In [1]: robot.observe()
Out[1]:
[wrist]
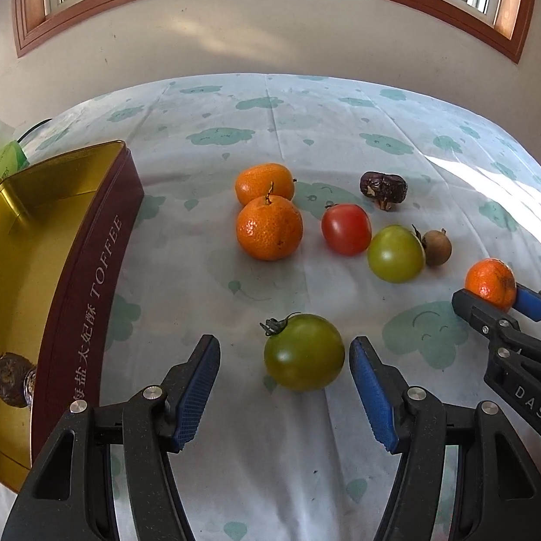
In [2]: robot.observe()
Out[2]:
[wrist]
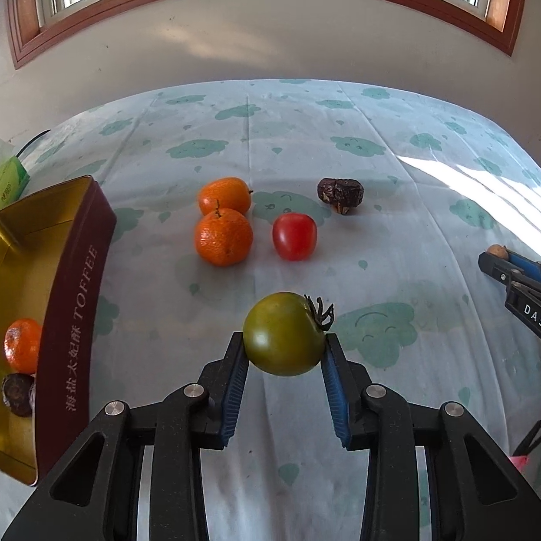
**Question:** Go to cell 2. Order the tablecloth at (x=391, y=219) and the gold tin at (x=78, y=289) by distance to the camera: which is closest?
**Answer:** The gold tin, I think.

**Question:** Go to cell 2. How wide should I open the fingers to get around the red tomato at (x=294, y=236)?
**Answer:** Probably around 31mm.

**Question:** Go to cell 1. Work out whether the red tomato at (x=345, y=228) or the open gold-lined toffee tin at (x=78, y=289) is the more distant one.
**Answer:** It's the red tomato.

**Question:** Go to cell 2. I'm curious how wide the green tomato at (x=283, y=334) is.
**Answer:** About 34mm.

